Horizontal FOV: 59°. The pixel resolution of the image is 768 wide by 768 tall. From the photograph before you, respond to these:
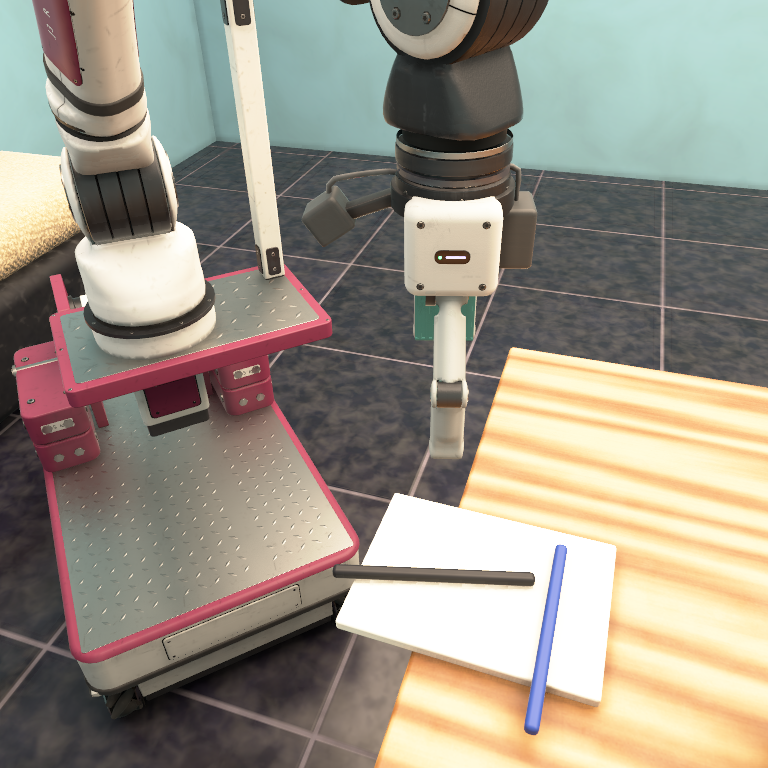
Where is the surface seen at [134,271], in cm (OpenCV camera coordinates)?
(-30.1, -13.6, 82.6)

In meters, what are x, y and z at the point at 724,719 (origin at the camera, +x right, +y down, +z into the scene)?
(0.259, 0.255, 0.519)

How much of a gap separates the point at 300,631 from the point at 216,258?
186.0 centimetres

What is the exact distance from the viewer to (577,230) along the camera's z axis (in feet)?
9.831

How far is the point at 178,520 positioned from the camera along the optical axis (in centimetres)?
136.9

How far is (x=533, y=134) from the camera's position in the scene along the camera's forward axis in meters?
3.518

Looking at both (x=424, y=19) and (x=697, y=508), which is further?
(x=697, y=508)

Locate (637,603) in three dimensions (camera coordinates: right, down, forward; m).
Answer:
(0.223, 0.193, 0.602)

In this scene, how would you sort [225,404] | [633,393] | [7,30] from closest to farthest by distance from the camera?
1. [633,393]
2. [225,404]
3. [7,30]

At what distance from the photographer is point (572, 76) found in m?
3.306

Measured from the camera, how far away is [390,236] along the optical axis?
9.790 feet

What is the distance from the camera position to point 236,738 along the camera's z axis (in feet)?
4.126

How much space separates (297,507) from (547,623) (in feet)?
2.911

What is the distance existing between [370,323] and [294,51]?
205.0cm

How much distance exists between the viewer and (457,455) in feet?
1.336

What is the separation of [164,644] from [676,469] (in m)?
0.906

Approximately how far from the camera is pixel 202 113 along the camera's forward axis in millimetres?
3932

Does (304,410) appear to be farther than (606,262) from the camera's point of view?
No

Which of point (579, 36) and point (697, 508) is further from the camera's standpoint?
point (579, 36)

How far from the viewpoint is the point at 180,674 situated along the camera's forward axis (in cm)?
127.0

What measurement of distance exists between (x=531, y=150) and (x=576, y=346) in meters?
1.703

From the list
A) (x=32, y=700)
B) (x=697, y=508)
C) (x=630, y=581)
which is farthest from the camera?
(x=32, y=700)

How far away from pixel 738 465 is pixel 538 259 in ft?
7.024
